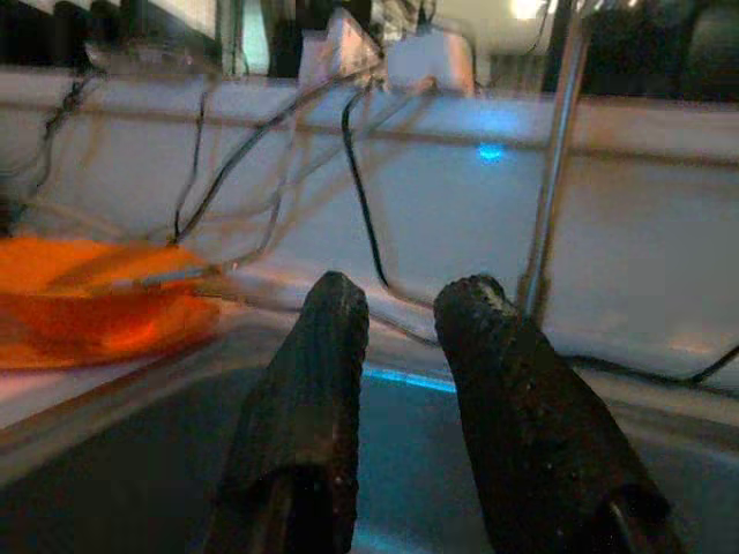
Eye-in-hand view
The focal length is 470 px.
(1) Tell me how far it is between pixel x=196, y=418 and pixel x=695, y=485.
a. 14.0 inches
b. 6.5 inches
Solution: a
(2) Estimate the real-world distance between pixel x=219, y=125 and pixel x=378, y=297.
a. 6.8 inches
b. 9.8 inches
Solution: b
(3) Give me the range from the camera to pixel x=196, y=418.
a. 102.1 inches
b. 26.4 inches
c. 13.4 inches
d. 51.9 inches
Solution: c
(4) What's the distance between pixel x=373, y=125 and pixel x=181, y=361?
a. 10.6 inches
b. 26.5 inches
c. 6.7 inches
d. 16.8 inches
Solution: a
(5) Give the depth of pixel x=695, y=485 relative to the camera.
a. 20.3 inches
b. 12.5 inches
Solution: b
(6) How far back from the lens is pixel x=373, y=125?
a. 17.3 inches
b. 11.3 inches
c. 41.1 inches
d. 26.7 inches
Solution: a
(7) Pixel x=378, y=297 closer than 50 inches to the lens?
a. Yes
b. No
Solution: a
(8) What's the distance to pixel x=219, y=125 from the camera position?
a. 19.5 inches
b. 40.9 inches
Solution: a
